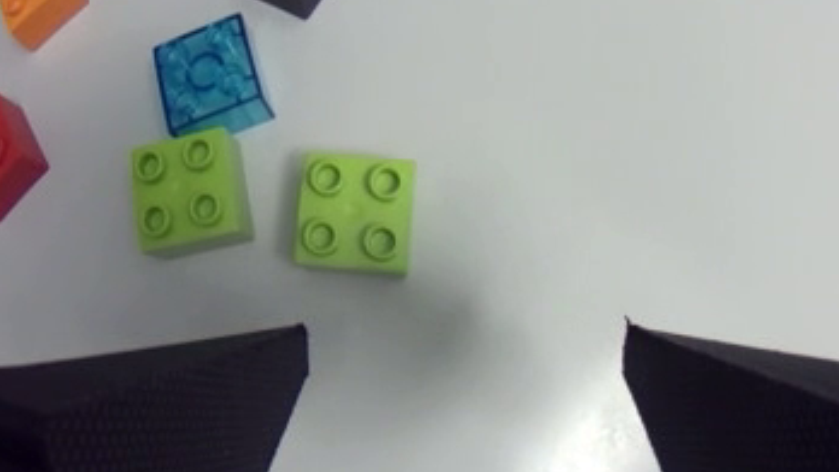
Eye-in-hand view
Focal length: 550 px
Operator: The green brick at 355,208 — how wide is it in reality? Tell me briefly.
Robot: Looks like 0.032 meters.
Operator: How much distance separates the camera from the green brick at 355,208? Tell me briefly.
Robot: Somewhere near 0.144 meters.
